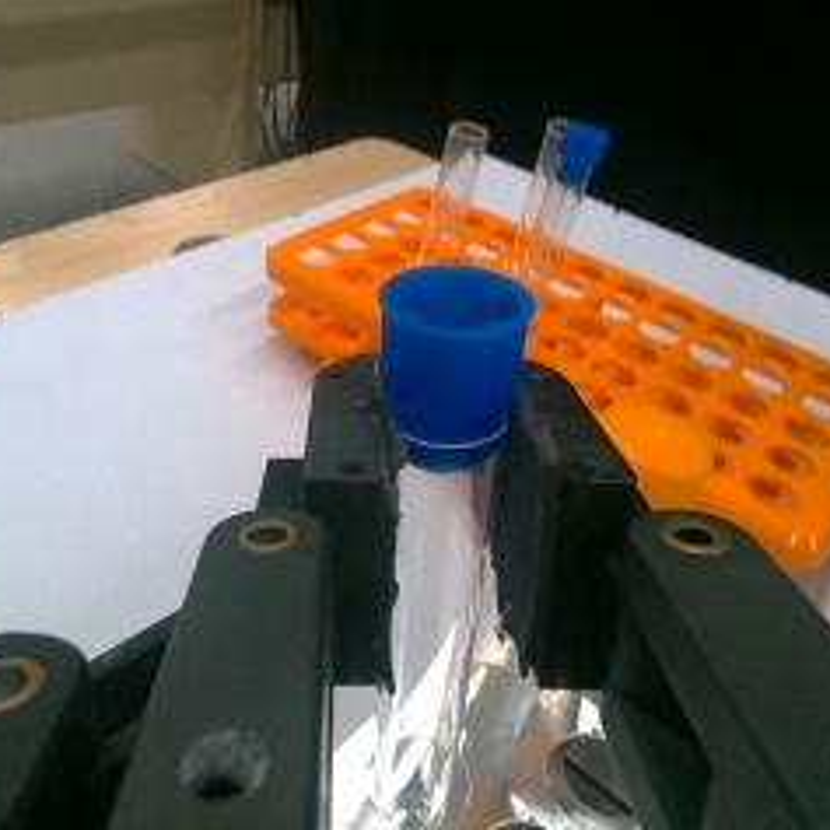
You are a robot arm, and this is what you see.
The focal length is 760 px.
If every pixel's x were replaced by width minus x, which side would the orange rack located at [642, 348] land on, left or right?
left
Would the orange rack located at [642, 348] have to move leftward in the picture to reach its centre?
yes
